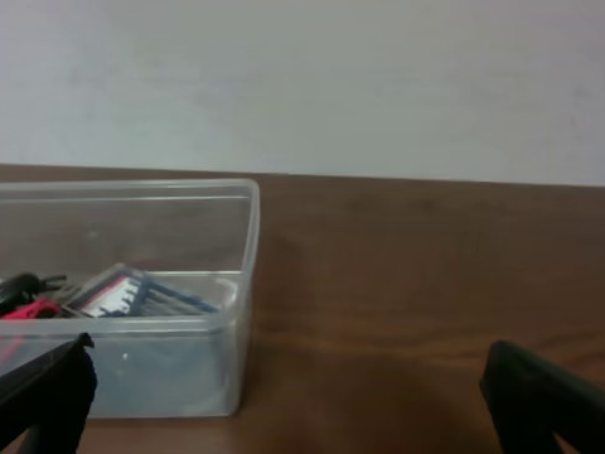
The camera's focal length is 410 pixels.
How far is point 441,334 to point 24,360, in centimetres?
about 29.5 cm
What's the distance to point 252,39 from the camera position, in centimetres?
about 53.0 cm
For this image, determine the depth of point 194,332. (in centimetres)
about 21.4 cm
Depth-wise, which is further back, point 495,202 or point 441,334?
point 495,202
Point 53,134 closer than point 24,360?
no
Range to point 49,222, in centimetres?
about 37.6 cm
